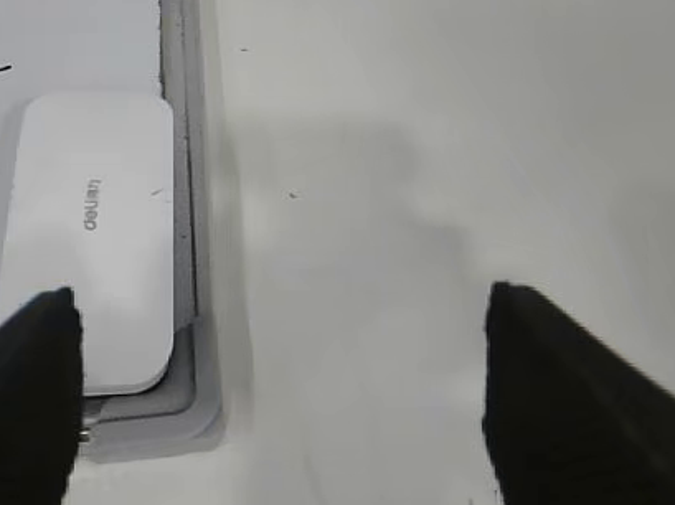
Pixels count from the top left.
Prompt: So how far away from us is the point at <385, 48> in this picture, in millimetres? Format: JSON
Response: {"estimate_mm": 442}

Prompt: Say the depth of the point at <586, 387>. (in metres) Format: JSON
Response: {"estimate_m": 0.091}

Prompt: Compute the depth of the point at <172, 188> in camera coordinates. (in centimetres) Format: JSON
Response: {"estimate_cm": 31.8}

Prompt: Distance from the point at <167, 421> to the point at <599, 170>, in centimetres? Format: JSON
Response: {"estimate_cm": 25.6}

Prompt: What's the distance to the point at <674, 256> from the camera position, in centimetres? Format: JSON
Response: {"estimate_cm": 40.6}

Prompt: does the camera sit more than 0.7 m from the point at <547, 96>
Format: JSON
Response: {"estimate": false}

